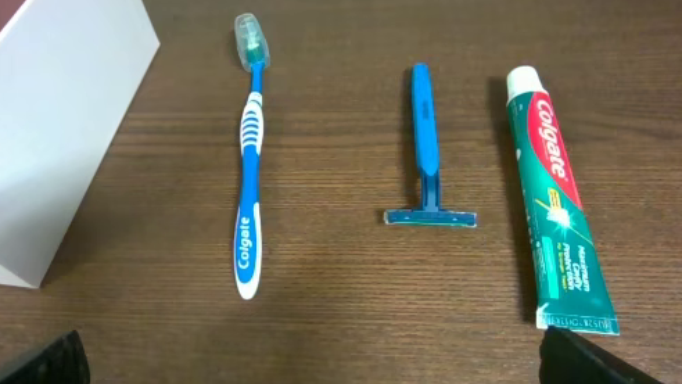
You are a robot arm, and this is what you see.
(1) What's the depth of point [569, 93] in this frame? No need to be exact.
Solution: 28 centimetres.
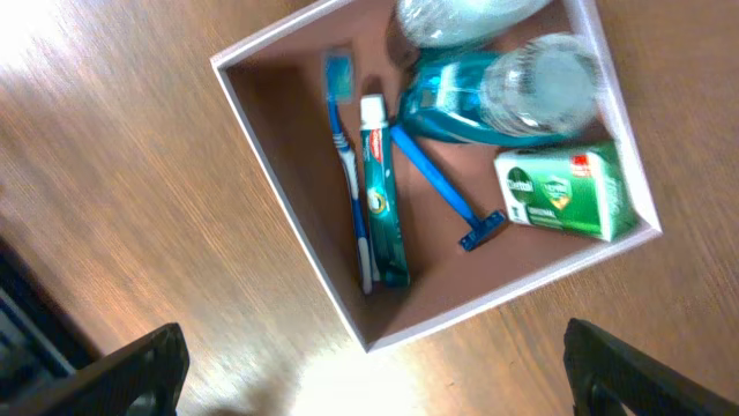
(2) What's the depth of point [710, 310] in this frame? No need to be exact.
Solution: 33 centimetres.
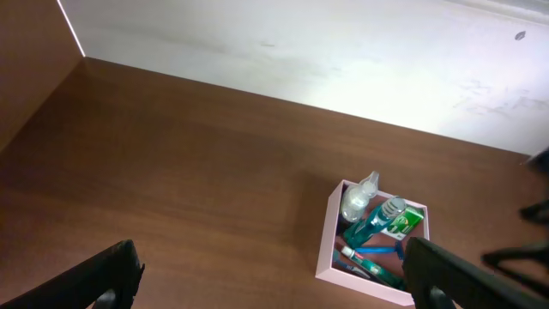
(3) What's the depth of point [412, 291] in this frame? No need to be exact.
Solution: 9 centimetres.
